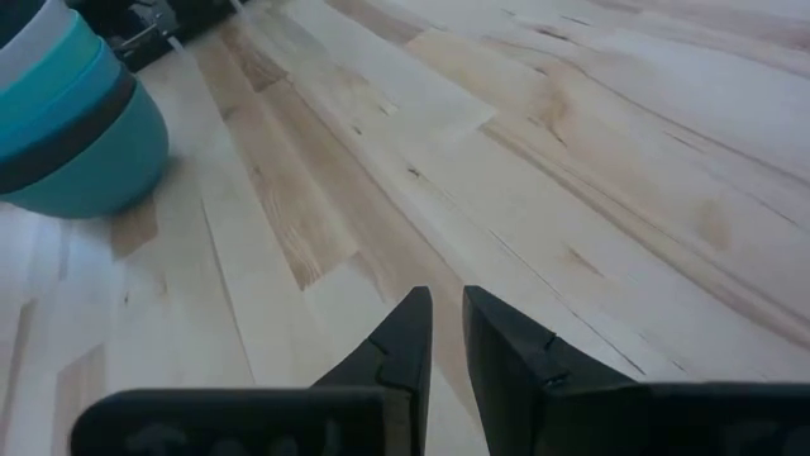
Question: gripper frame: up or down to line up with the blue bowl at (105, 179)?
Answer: down

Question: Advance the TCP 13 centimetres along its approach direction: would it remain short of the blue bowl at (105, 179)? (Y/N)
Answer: Y

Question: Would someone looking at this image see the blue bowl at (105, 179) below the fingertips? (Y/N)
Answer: N

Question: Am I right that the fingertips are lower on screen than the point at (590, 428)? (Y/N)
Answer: N

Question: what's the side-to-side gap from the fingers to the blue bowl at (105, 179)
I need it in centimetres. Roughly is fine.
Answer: 26 centimetres to the left

